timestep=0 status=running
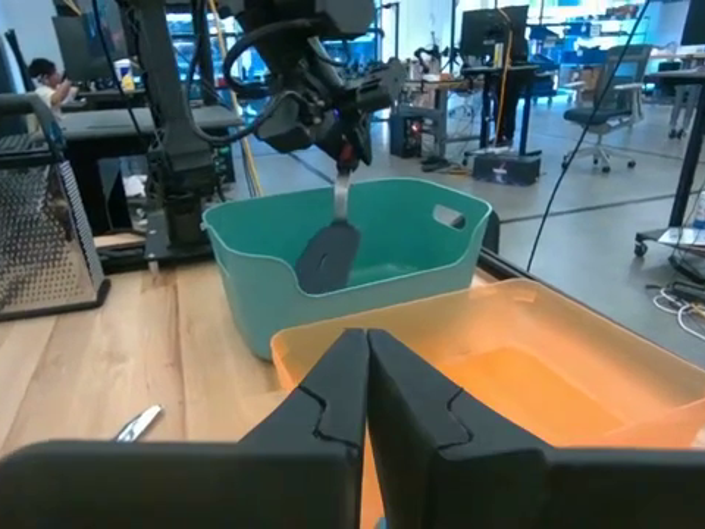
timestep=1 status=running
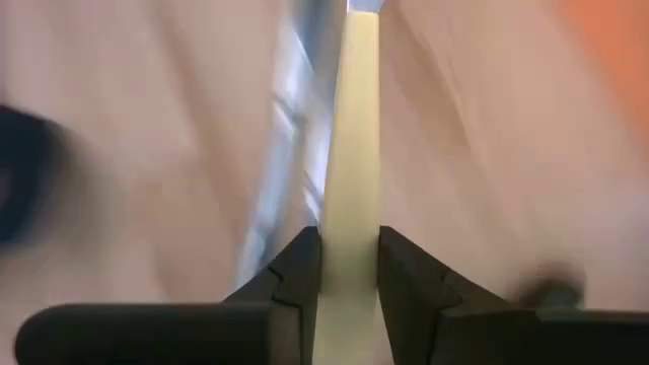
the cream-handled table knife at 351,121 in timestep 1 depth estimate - 10.9 centimeters
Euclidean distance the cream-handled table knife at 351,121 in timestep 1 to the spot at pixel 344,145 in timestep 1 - 0.9 centimeters
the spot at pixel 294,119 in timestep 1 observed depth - 18.6 centimeters
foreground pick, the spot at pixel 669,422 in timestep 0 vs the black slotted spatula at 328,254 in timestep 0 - the spot at pixel 669,422 in timestep 0
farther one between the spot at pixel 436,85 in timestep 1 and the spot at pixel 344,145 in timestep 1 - the spot at pixel 436,85 in timestep 1
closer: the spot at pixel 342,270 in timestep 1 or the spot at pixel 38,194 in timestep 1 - the spot at pixel 342,270 in timestep 1
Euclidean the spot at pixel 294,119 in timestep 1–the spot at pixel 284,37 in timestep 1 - 5.1 centimeters
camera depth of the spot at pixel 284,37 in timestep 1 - 19.3 centimeters
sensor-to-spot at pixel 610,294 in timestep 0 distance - 234.4 centimeters
